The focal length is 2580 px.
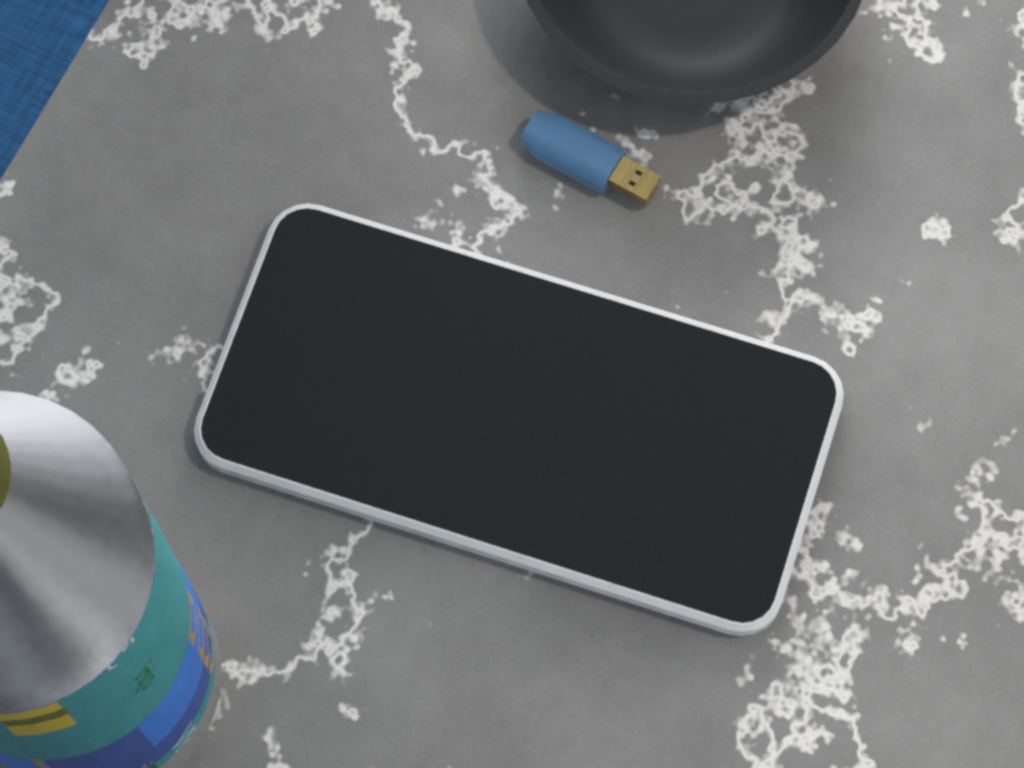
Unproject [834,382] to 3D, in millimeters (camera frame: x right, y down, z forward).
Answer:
(84, 0, 674)

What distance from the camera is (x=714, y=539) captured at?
2.169 ft

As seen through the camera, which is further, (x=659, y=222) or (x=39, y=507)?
(x=659, y=222)

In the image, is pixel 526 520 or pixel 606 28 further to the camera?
pixel 606 28

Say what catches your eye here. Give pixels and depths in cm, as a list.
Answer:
- phone (522, 418): 67.1 cm

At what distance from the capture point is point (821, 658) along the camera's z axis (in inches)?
25.97

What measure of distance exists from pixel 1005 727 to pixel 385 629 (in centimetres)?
16.0

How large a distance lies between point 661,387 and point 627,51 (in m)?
0.097

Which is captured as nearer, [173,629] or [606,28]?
[173,629]

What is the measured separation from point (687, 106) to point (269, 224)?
119mm

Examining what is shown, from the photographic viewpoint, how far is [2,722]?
1.784 ft

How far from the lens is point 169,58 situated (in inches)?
28.06

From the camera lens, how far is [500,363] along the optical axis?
67.6cm

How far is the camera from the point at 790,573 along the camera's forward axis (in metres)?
0.660

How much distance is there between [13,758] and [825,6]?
295mm

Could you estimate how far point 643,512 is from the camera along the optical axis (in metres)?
0.663

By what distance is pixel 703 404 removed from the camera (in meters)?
0.672

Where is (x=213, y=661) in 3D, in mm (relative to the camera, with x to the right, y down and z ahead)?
(-74, 69, 642)
